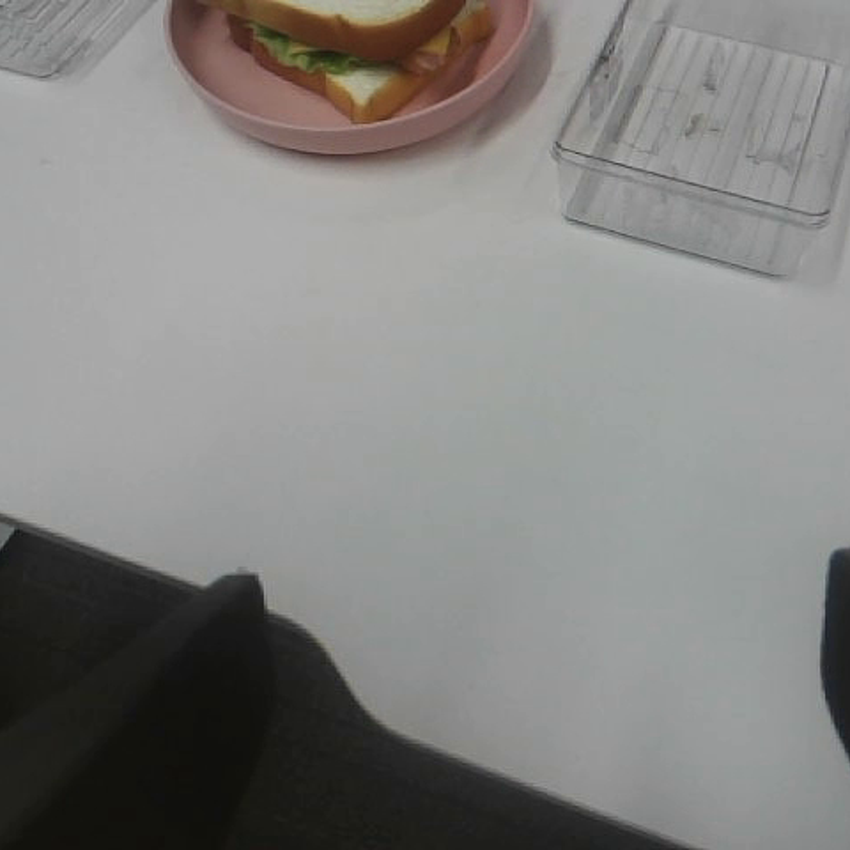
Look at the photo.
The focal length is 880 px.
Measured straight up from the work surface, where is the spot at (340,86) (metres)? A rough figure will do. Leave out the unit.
0.02
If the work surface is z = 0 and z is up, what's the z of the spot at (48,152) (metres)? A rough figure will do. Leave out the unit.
0.00
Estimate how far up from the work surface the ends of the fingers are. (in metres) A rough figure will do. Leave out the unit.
0.22
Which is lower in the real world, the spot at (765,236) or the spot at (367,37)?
spot at (765,236)
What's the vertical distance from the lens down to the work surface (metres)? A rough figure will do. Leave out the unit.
0.34
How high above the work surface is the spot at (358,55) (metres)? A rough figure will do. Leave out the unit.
0.04
